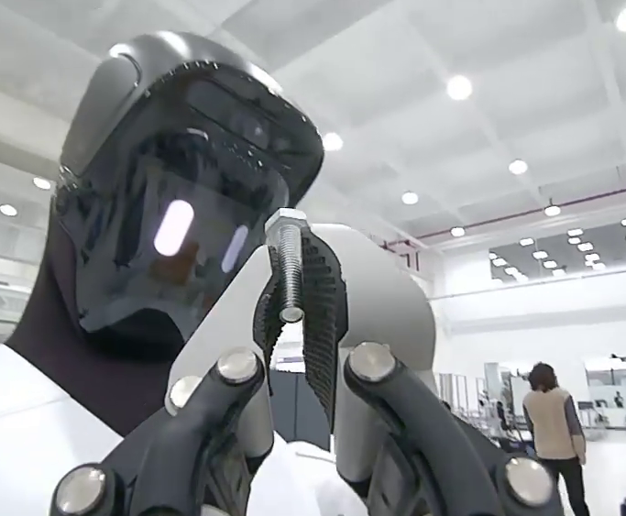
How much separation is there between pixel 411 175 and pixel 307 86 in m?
2.052

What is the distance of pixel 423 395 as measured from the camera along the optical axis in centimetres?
8.0

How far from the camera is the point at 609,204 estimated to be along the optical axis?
6266 mm

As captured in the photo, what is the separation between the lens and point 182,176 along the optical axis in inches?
11.22

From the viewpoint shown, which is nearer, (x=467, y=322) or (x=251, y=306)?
(x=251, y=306)

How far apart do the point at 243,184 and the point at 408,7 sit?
415.0cm

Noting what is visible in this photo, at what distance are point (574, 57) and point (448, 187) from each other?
2.359 metres

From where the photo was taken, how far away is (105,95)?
0.285m

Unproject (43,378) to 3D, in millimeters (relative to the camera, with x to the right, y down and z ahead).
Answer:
(-165, 74, 269)

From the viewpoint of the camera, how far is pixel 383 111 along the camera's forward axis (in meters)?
4.820

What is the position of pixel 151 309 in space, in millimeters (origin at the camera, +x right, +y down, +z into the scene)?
(-113, 36, 304)

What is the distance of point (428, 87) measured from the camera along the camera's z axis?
4.536m

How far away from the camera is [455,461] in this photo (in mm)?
69

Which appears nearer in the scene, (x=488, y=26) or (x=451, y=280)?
(x=488, y=26)

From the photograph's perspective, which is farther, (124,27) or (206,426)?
(124,27)

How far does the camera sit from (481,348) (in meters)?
6.798

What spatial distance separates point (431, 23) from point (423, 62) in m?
0.410
